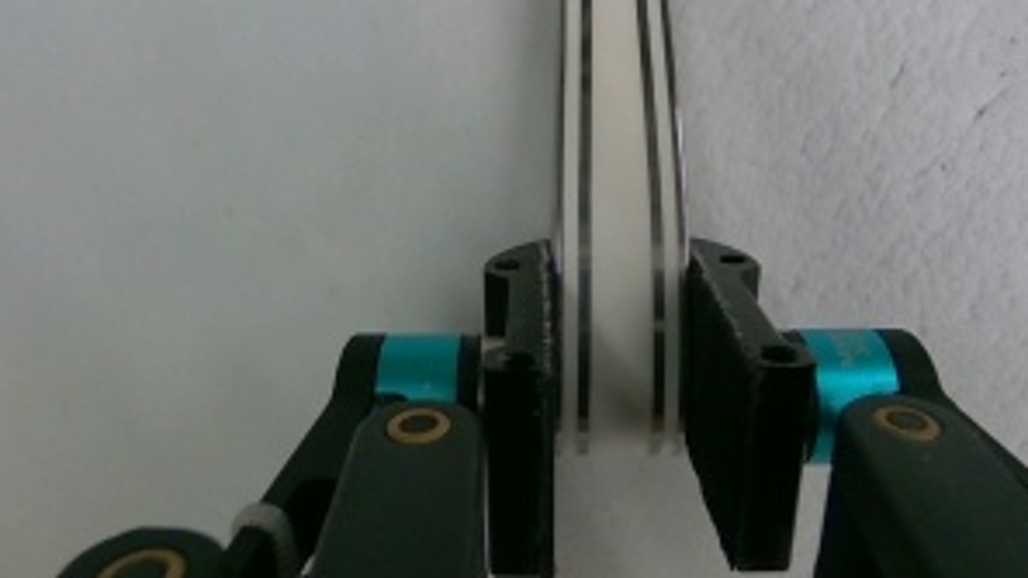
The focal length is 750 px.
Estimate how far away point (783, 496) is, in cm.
7.3
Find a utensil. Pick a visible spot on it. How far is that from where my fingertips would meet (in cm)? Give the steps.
Where the fingertips would meet: at (594, 334), depth ≈ 11.2 cm
Utensil: at (610, 209), depth ≈ 9.1 cm
Ahead = object depth − fingertip depth = 9.1 − 11.2 = -2.1 cm
Right of the fingertips ≈ 0.0 cm
Down from the fingertips ≈ -1.7 cm
Total distance = √(ahead² + right² + down²) = √((-2.1)² + 0.0² + (-1.7)²) = 2.7 cm
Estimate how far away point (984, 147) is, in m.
0.113
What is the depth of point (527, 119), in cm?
11.5
